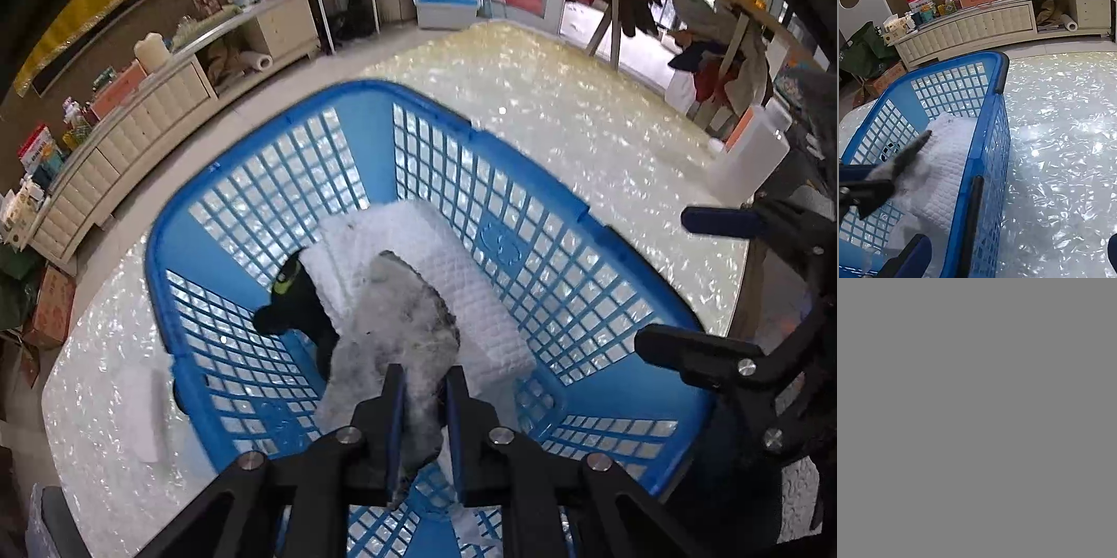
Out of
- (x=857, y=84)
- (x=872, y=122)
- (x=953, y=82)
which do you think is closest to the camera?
(x=872, y=122)

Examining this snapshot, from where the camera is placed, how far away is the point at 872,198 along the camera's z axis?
0.153 m

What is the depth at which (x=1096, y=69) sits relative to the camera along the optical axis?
0.365 meters

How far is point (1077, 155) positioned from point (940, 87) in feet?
0.684

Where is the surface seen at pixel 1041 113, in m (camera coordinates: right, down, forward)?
(0.099, -0.043, 0.326)

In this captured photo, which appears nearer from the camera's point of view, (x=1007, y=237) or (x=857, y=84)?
(x=1007, y=237)

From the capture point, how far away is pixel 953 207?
0.566 feet

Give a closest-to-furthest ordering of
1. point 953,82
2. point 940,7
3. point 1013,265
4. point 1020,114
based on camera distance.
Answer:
point 1013,265 < point 953,82 < point 1020,114 < point 940,7

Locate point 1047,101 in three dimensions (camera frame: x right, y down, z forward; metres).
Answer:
(0.115, -0.066, 0.341)

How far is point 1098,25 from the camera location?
124.7 centimetres

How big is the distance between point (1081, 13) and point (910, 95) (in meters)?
1.512

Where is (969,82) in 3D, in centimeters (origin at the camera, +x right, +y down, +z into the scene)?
(-1.4, -7.7, 27.9)

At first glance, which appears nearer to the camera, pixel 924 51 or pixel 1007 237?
pixel 1007 237

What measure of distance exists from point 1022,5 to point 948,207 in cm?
152.3

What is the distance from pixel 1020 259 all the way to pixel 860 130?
0.234 metres

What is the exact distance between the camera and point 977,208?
0.109 m

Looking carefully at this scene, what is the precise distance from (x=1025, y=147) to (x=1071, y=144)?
0.064 meters

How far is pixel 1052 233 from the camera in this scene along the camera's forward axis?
197 mm

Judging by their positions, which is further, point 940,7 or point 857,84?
point 857,84

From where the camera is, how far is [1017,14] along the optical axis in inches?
51.93

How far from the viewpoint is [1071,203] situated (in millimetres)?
212

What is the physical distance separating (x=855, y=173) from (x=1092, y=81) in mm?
392

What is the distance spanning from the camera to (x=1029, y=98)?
0.361m
